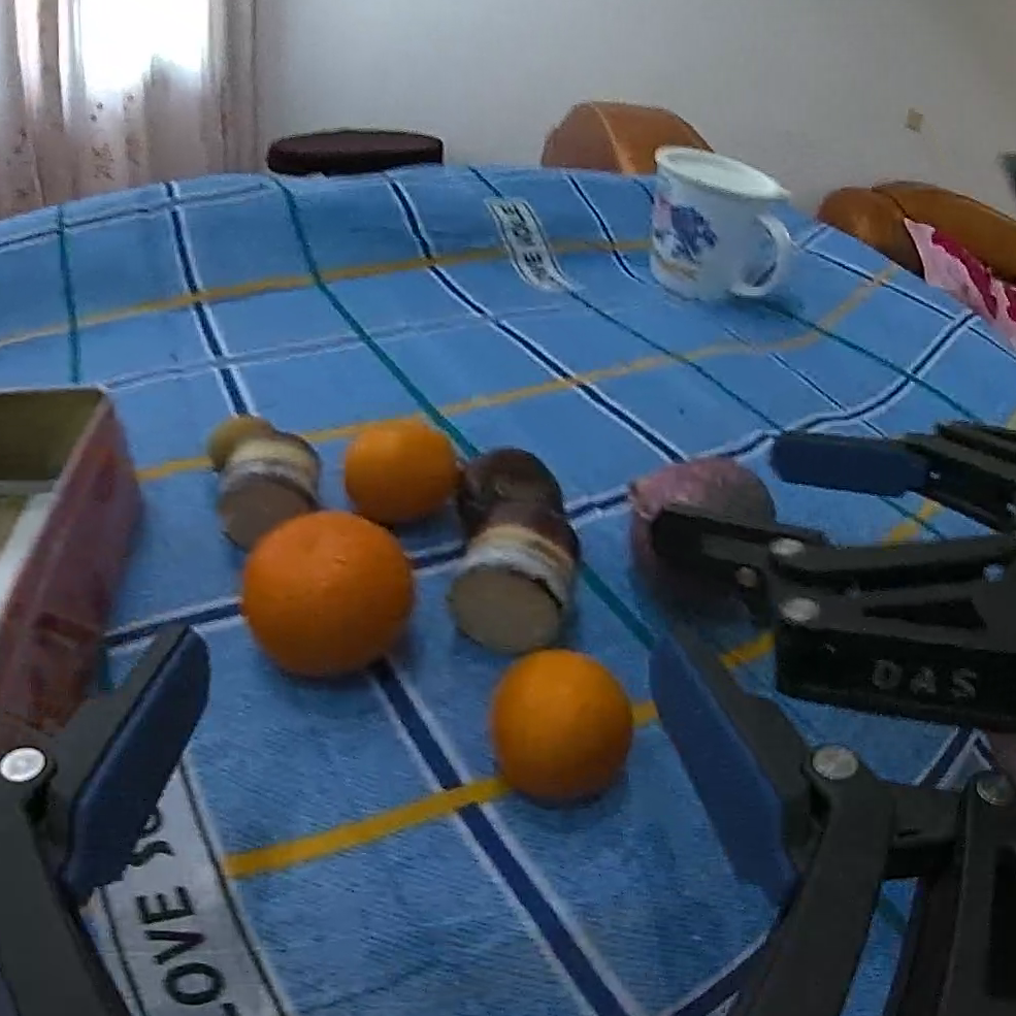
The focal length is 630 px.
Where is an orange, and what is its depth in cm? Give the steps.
Pixel: (327, 598)
Edge pixels: (241, 594), (413, 594)
Size in the image = 413 - 241 = 172 px
Physical size: about 4.5 cm
Distance from the camera = focal length * physical size / size in the image = 630 * 4.5 / 172 = 16.5 cm
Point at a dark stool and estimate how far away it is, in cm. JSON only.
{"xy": [321, 152], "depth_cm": 183.5}
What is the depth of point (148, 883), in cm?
11.2
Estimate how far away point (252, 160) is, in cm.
220.1
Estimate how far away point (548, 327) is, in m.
0.353
